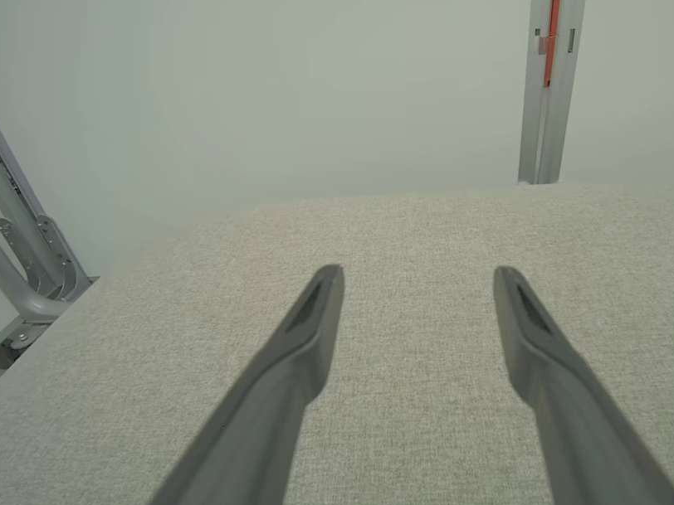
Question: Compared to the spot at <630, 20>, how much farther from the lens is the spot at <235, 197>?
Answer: 29.4 centimeters

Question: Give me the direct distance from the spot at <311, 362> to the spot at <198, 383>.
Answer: 21.1 centimeters

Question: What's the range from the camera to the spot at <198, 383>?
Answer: 26.9 centimeters

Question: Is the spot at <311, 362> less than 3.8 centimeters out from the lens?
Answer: nope

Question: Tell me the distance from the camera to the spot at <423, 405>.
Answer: 22.0 centimeters

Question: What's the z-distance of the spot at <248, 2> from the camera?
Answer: 66.1 centimeters

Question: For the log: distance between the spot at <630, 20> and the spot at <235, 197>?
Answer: 75.6 centimeters

